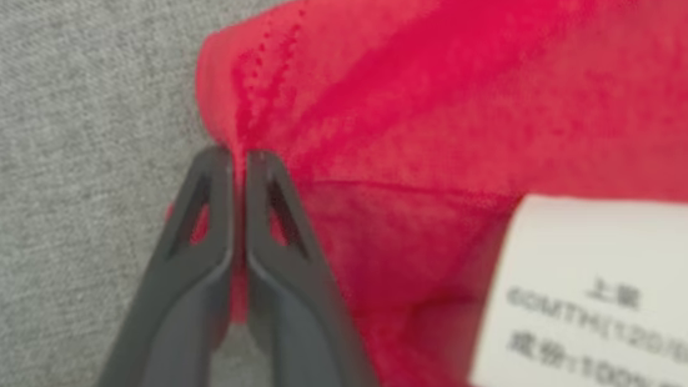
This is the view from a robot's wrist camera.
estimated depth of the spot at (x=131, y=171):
108 millimeters.
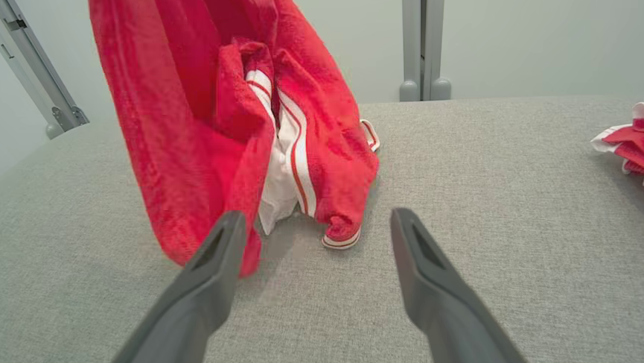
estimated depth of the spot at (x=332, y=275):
277 millimeters.
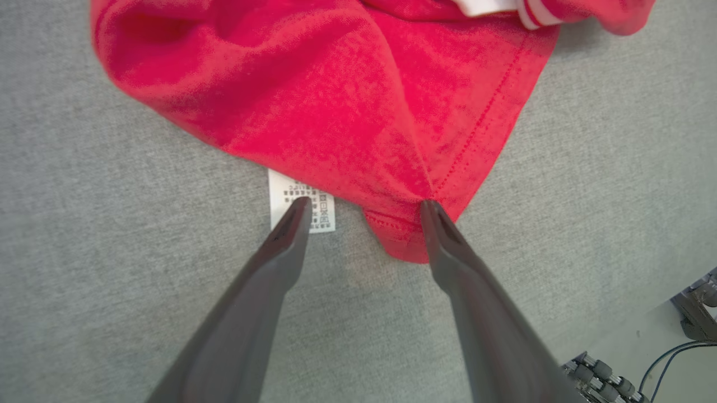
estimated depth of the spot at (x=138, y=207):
102 millimeters.
